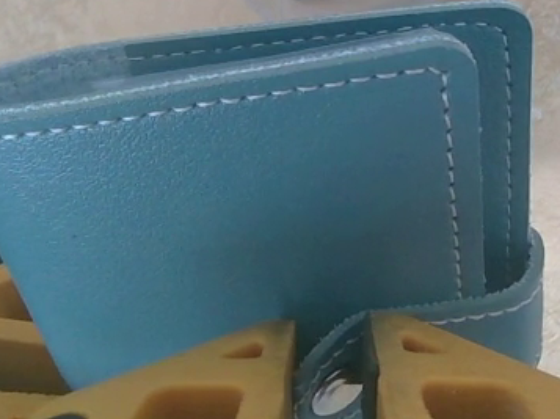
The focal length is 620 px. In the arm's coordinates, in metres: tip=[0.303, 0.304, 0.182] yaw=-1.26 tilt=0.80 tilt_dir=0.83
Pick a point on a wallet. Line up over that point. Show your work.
Wallet: pixel (226, 223)
Spot straight below the gripper: (334, 346)
Gap right in the image ≈ -0.005 m
Gap up in the image ≈ 0.018 m
Image right, in the arm's axes = (cos(yaw), sin(yaw)) = (cos(-1.26), sin(-1.26)) = (0.306, -0.952)
Image up, in the arm's axes = (-sin(yaw), cos(yaw)) = (0.952, 0.306)
Move = gap right × image right + gap up × image up = -0.005 × (0.306, -0.952) + 0.018 × (0.952, 0.306) = (0.016, 0.010) m
Goal = tip + move = (0.303, 0.304) + (0.016, 0.010) = (0.319, 0.314) m
Length of the move = √(0.016² + 0.010²) = 0.019 m
Lined up to begin with (within 0.02 m)? 0.019 < 0.02, so yes
